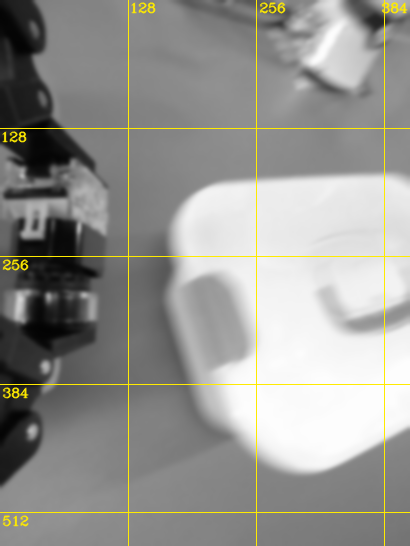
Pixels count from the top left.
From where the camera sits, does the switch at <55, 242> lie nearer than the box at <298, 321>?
Yep.
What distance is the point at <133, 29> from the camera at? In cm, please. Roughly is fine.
Its depth is about 59 centimeters.
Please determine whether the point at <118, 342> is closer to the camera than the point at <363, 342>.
Nope.
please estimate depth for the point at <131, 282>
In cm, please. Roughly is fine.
39 centimeters, roughly.
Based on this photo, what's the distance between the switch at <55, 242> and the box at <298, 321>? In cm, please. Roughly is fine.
Roughly 20 centimeters in a straight line.
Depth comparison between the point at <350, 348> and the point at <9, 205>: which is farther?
The point at <350, 348>.
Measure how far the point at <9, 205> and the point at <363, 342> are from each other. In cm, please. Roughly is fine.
Close to 26 centimeters.
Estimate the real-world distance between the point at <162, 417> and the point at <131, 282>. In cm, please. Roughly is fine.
Roughly 15 centimeters.
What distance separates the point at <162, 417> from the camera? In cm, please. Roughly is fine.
Depth: 34 centimeters.
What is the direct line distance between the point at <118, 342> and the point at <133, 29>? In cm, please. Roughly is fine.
It comes to 56 centimeters.
